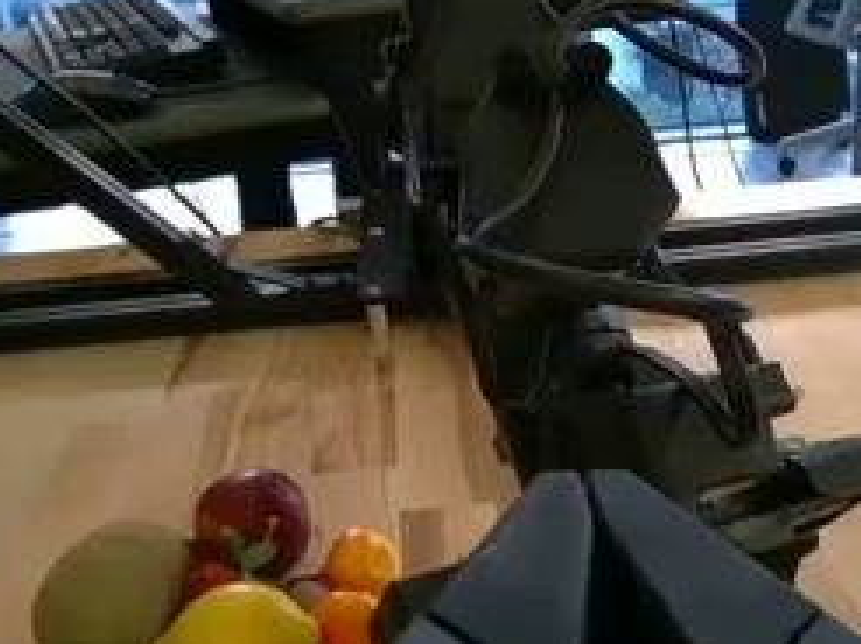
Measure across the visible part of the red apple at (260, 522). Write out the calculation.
Actual size ≈ 4.7 cm
Endpoints: (196, 512), (309, 531)
Size in the image = √((309 - 196)² + (531 - 512)²) = 115 px
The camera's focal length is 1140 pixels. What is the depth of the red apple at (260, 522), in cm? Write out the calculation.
Distance = focal length · actual size / size in the image = 1140 · 4.7 / 115 = 46.6 cm
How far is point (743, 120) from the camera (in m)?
3.570
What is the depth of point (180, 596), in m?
0.431
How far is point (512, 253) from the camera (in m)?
0.327
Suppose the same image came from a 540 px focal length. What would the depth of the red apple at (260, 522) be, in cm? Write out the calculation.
Distance = focal length · actual size / size in the image = 540 · 4.7 / 115 = 22.1 cm
